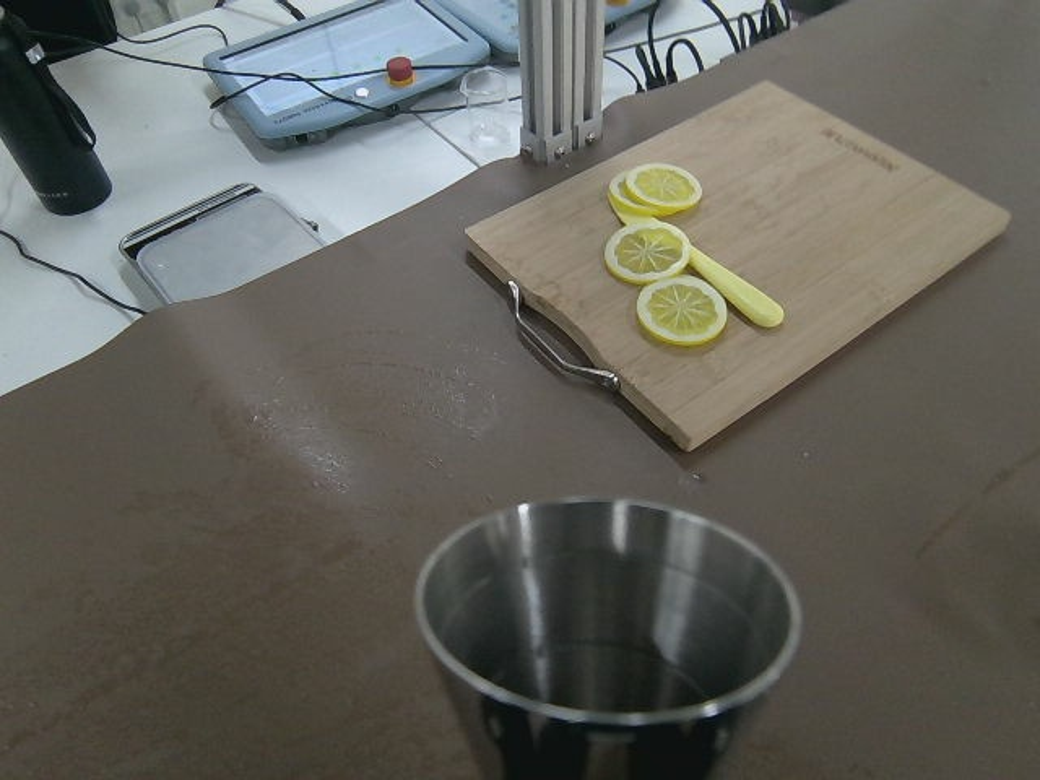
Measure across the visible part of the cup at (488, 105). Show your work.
True size ~ 4.5 cm
Opposite edges: (466, 107), (505, 105)
Size in the image = sqrt((505 - 466)**2 + (107 - 105)**2) = 39 px
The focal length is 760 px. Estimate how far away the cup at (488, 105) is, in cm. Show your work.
Depth = focal length * true size / size in the image = 760 * 4.5 / 39 = 87.7 cm
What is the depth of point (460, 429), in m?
0.466
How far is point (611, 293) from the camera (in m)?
0.513
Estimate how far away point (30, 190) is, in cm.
81.6
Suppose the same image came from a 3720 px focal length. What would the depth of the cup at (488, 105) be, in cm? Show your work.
Depth = focal length * true size / size in the image = 3720 * 4.5 / 39 = 429.2 cm
